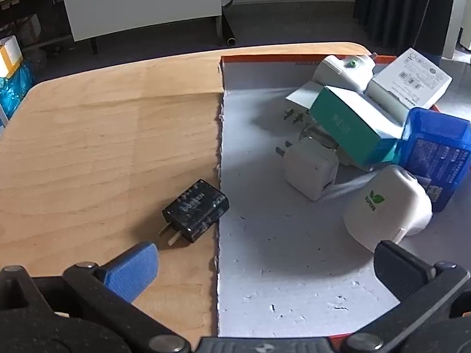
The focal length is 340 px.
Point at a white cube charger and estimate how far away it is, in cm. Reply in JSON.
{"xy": [310, 171], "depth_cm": 27.5}
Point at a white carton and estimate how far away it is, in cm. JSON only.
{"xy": [410, 83], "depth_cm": 31.2}
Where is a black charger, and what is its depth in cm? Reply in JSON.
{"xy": [195, 210], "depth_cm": 26.3}
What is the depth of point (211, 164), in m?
0.317
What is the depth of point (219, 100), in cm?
39.9
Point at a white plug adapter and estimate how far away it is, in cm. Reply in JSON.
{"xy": [388, 216], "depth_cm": 23.3}
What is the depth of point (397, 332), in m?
0.063
